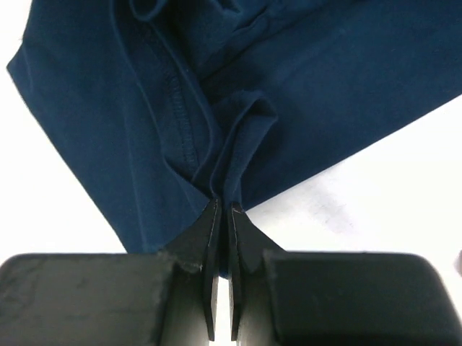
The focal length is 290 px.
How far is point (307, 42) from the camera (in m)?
0.196
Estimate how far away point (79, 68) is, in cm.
21.0
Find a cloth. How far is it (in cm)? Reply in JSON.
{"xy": [174, 104], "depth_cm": 18.2}
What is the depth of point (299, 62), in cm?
20.0
